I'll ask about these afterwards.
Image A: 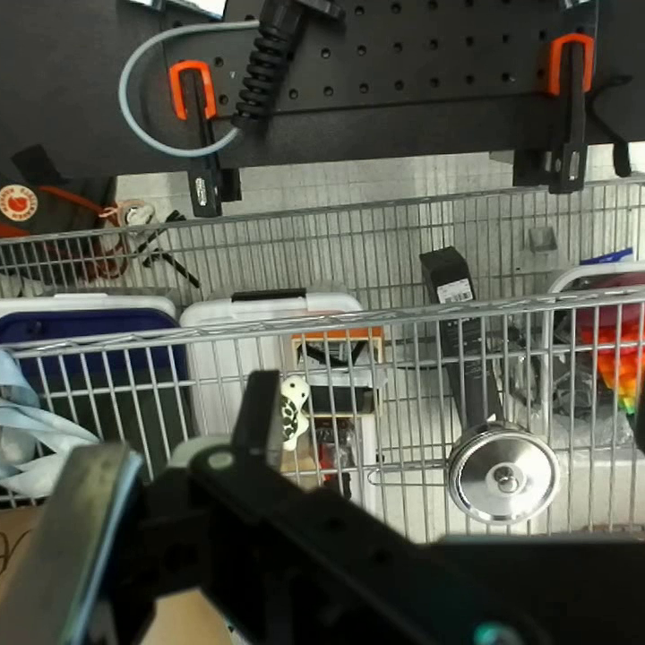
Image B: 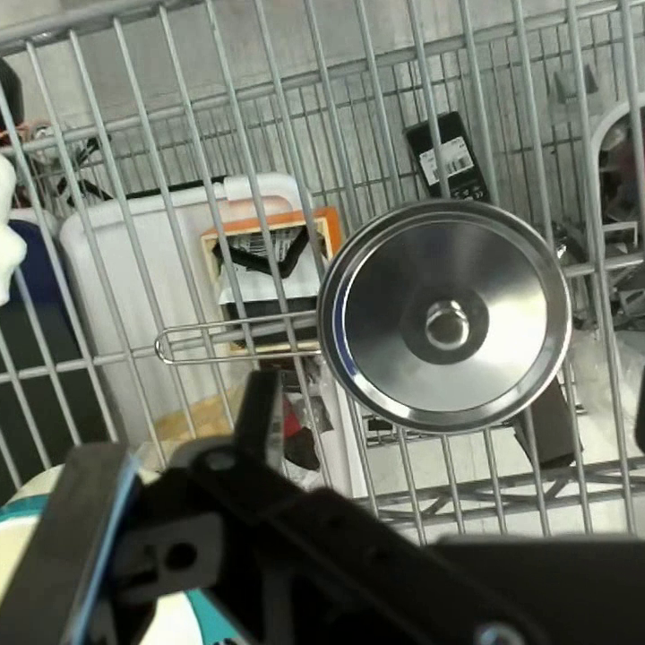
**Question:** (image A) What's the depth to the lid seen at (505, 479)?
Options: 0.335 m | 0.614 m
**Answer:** 0.614 m

